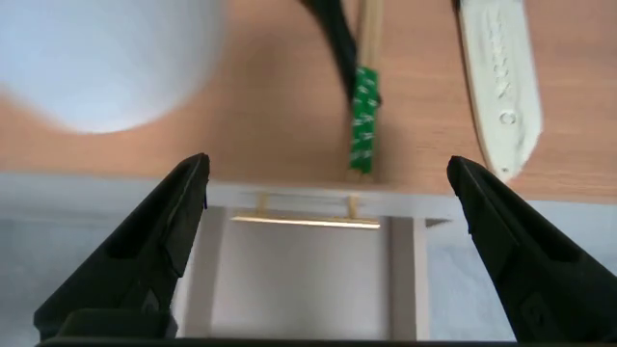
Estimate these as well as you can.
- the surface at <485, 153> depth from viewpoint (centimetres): 20.1
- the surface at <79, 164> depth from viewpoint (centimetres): 19.8
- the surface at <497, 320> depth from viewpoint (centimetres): 87.8
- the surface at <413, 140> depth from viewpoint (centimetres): 20.6
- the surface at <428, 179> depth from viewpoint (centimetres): 19.9
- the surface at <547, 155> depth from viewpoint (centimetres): 20.5
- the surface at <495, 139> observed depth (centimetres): 20.0
